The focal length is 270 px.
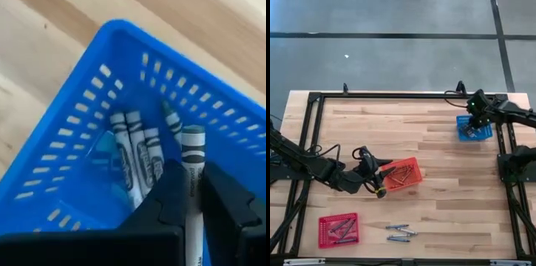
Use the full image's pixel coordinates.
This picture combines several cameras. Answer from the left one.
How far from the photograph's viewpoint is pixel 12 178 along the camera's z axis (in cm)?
12.0

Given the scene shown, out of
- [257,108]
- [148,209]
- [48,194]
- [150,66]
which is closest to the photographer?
[148,209]

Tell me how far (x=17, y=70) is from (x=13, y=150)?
1.95 inches

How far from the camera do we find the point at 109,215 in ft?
0.572

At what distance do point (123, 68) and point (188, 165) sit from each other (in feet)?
0.246

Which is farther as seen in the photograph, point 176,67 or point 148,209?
point 176,67

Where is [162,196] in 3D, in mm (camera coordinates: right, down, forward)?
(8, 17, 74)

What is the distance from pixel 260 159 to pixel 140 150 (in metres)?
0.075

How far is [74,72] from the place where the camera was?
0.118m

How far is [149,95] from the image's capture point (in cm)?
16.8

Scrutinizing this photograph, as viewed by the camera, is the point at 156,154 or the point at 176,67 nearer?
the point at 176,67

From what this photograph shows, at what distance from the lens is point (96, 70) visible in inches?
4.98

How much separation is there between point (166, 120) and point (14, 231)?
0.097 meters

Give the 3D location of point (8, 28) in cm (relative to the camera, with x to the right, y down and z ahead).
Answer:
(-7.6, -6.5, 17.9)

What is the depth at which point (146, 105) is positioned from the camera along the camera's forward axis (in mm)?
170

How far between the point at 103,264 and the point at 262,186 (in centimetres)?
15.8

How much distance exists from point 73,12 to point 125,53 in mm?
65

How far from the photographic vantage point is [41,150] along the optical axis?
126 mm

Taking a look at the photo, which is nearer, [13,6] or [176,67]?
[176,67]

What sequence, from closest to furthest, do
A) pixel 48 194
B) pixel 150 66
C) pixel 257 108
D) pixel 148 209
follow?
1. pixel 148 209
2. pixel 257 108
3. pixel 150 66
4. pixel 48 194

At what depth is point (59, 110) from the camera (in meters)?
0.119

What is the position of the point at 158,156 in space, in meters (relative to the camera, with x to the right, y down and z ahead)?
(0.016, 0.014, 0.165)

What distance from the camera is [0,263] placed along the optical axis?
0.125 ft
